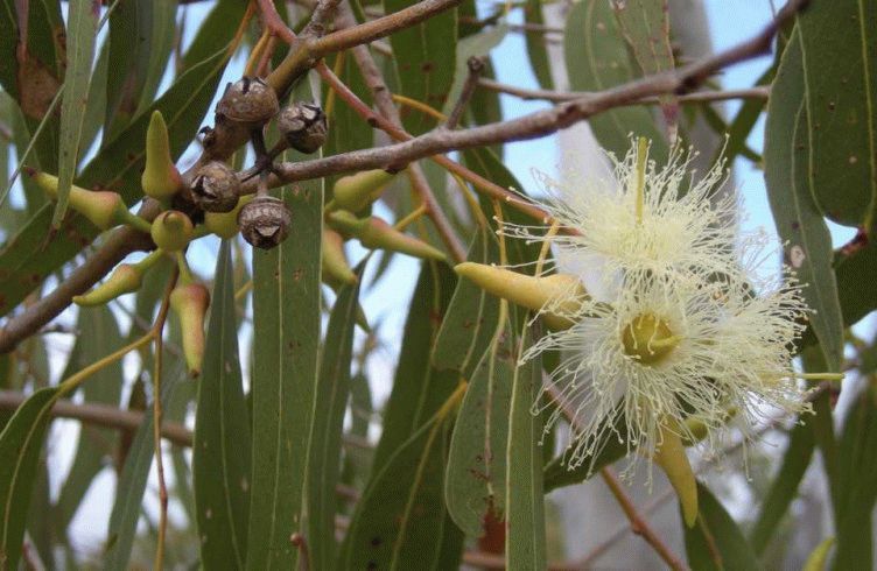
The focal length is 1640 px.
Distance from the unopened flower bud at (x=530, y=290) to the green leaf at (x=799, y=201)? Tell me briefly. About 4.9 cm.
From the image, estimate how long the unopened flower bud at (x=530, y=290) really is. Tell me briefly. Roughly 1.8 cm at its longest.
